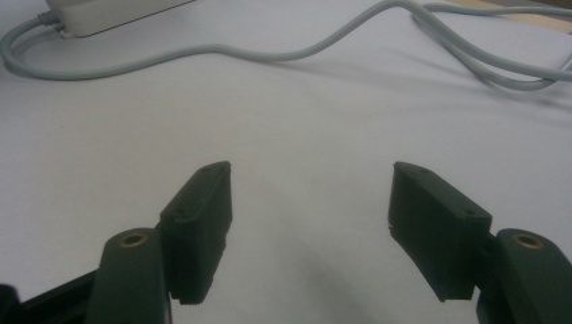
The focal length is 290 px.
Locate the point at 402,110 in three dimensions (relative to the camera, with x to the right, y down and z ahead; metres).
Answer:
(0.090, -0.039, 0.224)

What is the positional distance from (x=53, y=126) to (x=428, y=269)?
0.255m

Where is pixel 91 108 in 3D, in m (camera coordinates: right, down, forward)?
(-0.151, -0.041, 0.227)

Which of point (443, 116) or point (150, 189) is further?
point (443, 116)

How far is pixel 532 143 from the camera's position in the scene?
20.1 cm

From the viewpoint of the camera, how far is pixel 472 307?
12.9cm

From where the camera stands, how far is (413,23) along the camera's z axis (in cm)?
31.6

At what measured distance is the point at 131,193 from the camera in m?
0.175

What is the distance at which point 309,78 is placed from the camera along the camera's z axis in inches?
9.83

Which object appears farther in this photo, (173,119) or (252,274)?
(173,119)

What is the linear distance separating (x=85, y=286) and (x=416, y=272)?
0.138 meters

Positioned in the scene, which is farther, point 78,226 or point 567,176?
point 567,176

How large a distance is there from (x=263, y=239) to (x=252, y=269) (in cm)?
1.7

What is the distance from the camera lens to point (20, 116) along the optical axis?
22.1 centimetres

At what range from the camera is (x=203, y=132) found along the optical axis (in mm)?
208

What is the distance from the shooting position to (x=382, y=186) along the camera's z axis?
0.178m

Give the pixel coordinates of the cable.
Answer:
(270, 57)

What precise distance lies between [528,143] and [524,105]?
4.4 centimetres
